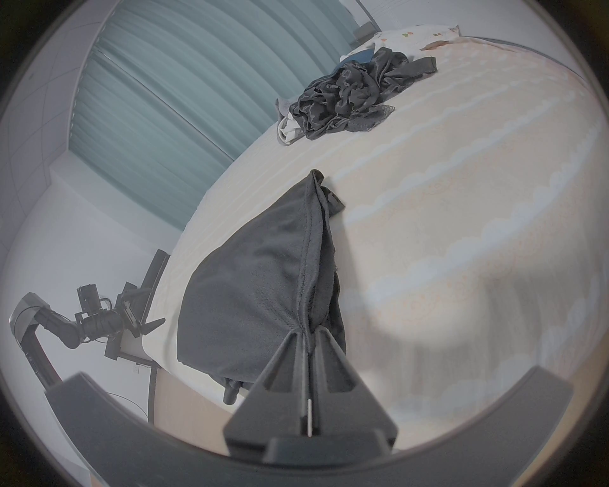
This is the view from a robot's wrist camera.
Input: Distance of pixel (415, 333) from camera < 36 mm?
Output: Nope
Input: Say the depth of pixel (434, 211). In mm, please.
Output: 100
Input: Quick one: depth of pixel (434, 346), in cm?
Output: 6.4
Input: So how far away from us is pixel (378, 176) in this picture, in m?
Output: 0.153
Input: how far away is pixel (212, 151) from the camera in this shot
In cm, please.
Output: 143.6
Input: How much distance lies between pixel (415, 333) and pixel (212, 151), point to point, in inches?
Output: 77.8
